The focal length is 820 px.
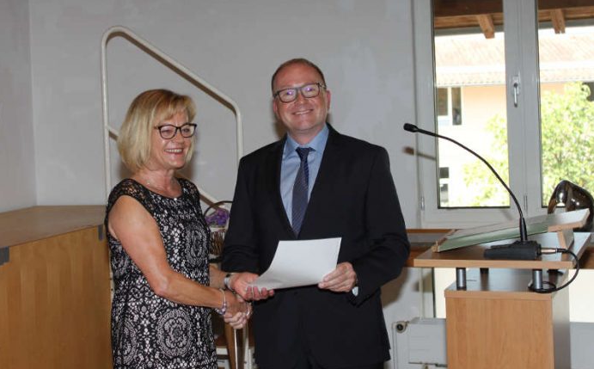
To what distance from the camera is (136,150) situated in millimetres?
2447

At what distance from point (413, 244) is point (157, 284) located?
82.5 inches

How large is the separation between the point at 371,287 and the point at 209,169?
90.0 inches

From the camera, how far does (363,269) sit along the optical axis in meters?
2.34

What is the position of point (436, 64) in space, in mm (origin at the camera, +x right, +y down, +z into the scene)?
(741, -641, 4363)

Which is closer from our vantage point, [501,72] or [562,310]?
[562,310]

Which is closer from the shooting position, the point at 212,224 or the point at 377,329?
the point at 377,329

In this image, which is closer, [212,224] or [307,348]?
[307,348]

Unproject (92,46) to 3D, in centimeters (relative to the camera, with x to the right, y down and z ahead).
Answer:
(-115, -77, 459)

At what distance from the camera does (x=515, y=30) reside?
4.25 meters

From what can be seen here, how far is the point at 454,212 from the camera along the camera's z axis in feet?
14.4

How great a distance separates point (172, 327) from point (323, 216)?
558 millimetres

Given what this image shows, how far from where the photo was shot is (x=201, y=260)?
253 centimetres

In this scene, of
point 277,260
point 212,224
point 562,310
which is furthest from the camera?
point 212,224

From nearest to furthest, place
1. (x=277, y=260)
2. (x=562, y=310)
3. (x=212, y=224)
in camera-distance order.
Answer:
(x=277, y=260) < (x=562, y=310) < (x=212, y=224)

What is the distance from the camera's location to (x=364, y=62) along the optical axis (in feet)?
14.1

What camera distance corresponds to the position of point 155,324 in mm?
2416

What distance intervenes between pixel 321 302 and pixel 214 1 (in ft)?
8.14

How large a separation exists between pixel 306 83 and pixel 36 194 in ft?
8.68

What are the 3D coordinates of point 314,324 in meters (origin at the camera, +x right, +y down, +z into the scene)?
(0.05, 0.41, 2.40)

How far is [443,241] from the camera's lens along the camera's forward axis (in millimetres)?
2484

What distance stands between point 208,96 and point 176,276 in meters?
2.21

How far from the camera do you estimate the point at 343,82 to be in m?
4.33
